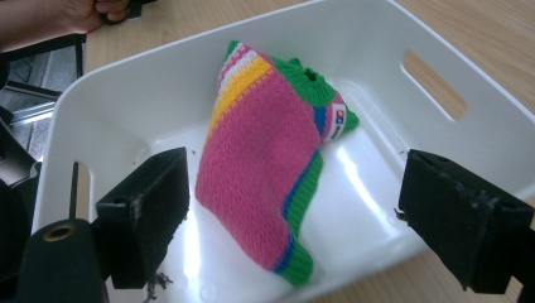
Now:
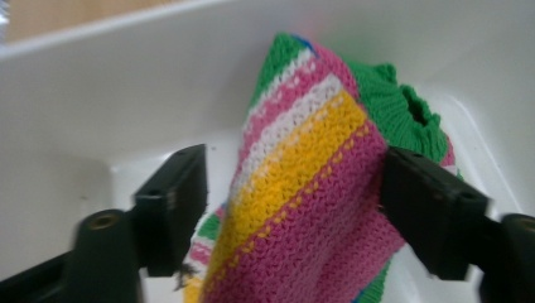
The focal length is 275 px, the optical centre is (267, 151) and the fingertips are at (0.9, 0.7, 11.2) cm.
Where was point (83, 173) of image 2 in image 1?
[133, 144]
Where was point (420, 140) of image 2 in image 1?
[315, 89]
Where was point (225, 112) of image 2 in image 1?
[213, 102]
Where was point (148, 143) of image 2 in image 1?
[169, 124]
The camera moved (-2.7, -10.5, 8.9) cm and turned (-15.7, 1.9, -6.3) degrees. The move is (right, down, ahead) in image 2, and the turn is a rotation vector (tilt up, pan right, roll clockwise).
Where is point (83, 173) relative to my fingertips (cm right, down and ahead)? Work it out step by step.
Same point in image 1: (133, 144)
Lens distortion: small
Without the rotation = (133, 144) rotated by (15.7, -1.9, 6.3) degrees = (120, 49)
Shift in y = 49 − 173 = -124 px
Pixels from centre = 49 − 151 = -102 px
Depth = (focal length × move down − pixels from centre × move ahead) / shift = (275 × (-10.5) − (-102) × 8.9) / (-124) = (-2887.5 − (-907.8)) / (-124) = -1979.7 / (-124) = 16.0 cm
Right of the camera = (x − centre x) × depth / focal length = (83 − 267) × 16.0 / 275 = -10.7 cm
Down from the camera = (y − centre y) × depth / focal length = (173 − 151) × 16.0 / 275 = 1.3 cm
Offset = (right, down, depth) − fingertips = (-10.7, 1.3, 16.0) − (0.9, 0.7, 11.2) = (-11.6, 0.6, 4.8) cm
Is that point where the fingertips would close? no
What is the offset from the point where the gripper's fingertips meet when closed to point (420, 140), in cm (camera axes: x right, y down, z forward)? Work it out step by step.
Same point in image 1: (315, 89)
Lens distortion: small
Without the rotation = (315, 89) rotated by (15.7, -1.9, 6.3) degrees = (322, 9)
Shift in y = 9 − 140 = -131 px
Pixels from centre = 9 − 151 = -142 px
Depth = (focal length × move down − pixels from centre × move ahead) / shift = (275 × (-10.5) − (-142) × 8.9) / (-131) = (-2887.5 − (-1263.8)) / (-131) = -1623.7 / (-131) = 12.4 cm
Right of the camera = (x − centre x) × depth / focal length = (420 − 267) × 12.4 / 275 = 6.9 cm
Down from the camera = (y − centre y) × depth / focal length = (140 − 151) × 12.4 / 275 = -0.5 cm
Offset = (right, down, depth) − fingertips = (6.9, -0.5, 12.4) − (0.9, 0.7, 11.2) = (6.0, -1.2, 1.2) cm
Is that point where the fingertips would close? no
